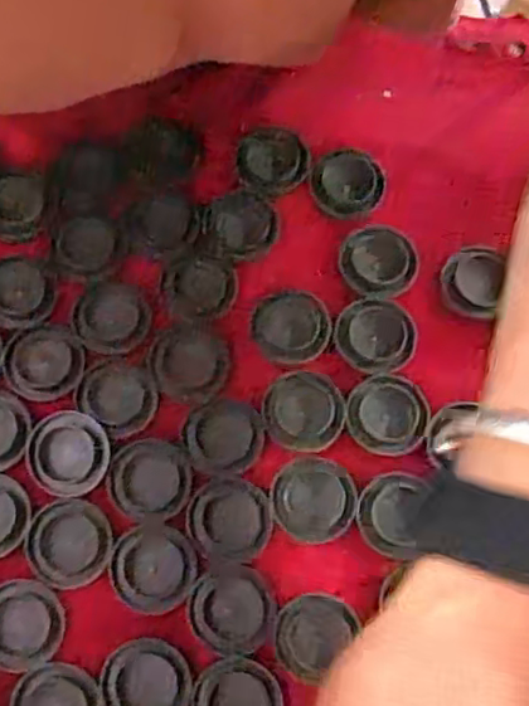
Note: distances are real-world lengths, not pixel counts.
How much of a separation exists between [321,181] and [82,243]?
10.8 centimetres

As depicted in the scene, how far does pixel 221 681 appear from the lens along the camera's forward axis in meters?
0.28

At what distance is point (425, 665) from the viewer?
0.20m

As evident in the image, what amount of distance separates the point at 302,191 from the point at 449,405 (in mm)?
111

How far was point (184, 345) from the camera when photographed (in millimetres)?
323

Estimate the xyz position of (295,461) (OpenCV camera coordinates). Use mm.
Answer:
(12, 44, 311)

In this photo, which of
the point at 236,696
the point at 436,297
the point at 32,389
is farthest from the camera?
the point at 436,297

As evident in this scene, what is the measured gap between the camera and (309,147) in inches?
13.75

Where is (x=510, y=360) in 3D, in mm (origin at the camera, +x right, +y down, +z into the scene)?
(65, 2, 217)

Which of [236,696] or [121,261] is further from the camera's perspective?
[121,261]

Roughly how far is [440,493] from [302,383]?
69mm

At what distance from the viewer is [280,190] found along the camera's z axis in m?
0.35

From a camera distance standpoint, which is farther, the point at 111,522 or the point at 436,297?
the point at 436,297

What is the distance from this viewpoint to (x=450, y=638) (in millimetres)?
198

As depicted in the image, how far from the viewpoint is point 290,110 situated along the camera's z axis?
1.145ft

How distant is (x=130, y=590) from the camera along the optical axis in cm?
28.9

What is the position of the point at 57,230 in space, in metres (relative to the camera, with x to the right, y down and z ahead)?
(-0.089, -0.052, 0.329)

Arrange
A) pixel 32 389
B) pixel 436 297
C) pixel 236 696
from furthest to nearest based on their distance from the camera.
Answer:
pixel 436 297 → pixel 32 389 → pixel 236 696

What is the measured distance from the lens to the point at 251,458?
310 millimetres

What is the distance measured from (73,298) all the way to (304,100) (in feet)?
0.44

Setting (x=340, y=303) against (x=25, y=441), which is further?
(x=340, y=303)

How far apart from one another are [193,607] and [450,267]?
0.581 feet

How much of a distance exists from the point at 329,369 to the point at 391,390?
0.086 feet
